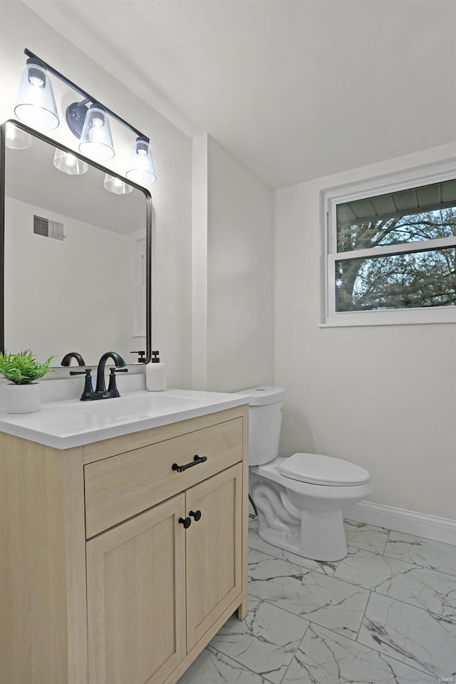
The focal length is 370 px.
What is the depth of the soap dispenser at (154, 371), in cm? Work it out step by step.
Edge pixels: (156, 350), (155, 392)
Physical size ≈ 18.8 cm
Size in the image = √((156 - 155)² + (392 - 350)²) = 42 px
Depth = focal length · physical size / size in the image = 370 · 18.8 / 42 = 165.6 cm
